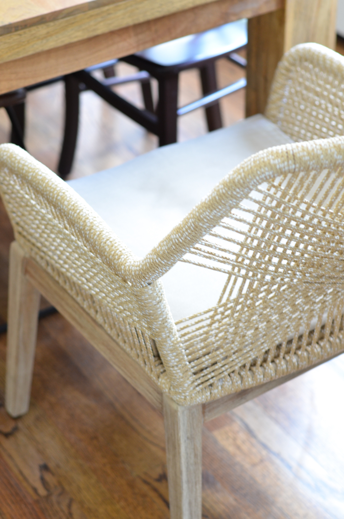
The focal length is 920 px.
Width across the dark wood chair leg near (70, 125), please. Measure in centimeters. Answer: 3.2 cm
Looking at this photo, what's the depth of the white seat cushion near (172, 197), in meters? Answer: 1.592 m
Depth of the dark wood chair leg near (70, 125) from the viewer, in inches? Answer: 92.7 in
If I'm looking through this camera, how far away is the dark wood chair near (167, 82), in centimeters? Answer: 199.3 cm
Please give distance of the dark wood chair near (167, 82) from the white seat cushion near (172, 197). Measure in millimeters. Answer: 489 mm
